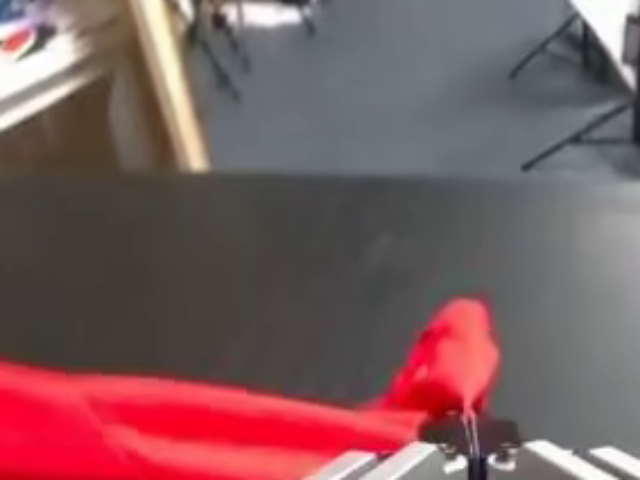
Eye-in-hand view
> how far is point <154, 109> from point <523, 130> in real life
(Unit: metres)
1.796 m
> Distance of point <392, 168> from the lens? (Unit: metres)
2.581 m
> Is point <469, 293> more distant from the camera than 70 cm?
No
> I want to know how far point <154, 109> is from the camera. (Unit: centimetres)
118.2 cm
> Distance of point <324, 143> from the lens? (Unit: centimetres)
286.0 cm
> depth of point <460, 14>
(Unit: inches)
167.6 in
